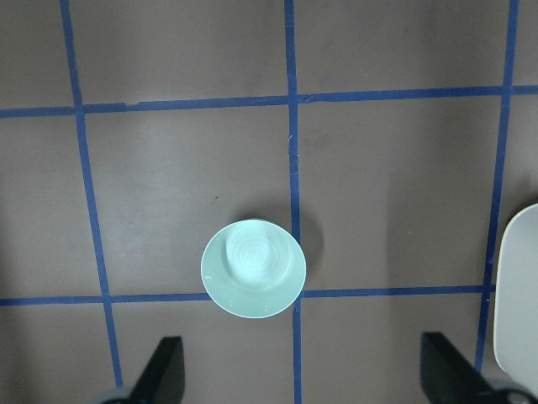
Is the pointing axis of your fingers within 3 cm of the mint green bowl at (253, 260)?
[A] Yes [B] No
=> B
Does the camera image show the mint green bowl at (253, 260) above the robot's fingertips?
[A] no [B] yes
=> B
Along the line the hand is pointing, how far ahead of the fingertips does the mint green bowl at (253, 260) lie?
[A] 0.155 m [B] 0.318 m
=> B
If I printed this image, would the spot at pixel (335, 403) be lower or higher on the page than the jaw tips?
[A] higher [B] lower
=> B
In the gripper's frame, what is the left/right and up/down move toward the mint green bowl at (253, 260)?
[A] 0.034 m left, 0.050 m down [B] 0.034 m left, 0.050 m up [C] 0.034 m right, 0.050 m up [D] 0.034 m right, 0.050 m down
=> A
